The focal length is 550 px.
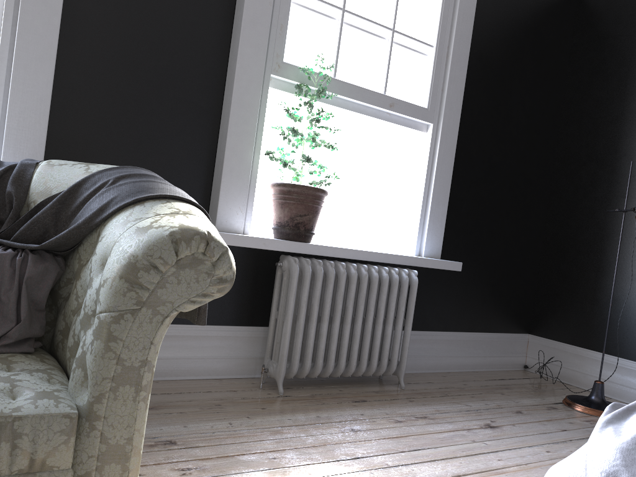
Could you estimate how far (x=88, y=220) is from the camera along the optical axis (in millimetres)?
1843

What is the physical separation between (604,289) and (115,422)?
13.8ft

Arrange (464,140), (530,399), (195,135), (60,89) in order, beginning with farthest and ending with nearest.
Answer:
(464,140), (530,399), (195,135), (60,89)

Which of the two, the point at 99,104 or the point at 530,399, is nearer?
the point at 99,104

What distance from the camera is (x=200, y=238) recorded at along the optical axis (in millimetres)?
1548

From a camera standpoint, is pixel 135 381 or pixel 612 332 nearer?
pixel 135 381

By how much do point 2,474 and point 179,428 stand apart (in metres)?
1.21

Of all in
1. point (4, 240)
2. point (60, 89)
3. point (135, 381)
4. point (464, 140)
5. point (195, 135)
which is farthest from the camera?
point (464, 140)

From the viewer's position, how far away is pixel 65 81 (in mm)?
2856

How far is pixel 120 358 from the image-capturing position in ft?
4.87

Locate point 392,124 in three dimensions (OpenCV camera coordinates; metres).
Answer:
(0.54, -0.90, 3.98)

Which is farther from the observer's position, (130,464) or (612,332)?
(612,332)

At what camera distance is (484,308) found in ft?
15.5

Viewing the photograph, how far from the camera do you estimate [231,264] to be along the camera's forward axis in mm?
1621

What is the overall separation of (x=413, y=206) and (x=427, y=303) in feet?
2.60

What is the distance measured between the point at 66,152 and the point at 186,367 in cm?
140

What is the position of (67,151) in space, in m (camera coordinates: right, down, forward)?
(-1.32, -0.52, 2.89)

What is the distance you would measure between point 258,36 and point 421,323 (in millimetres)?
2449

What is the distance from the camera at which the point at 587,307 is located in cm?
464

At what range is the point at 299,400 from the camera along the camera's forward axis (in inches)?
126

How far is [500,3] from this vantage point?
14.7 ft

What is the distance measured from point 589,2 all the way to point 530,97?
1.06 metres

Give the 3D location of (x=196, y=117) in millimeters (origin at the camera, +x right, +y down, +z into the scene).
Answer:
(-714, -779, 3240)
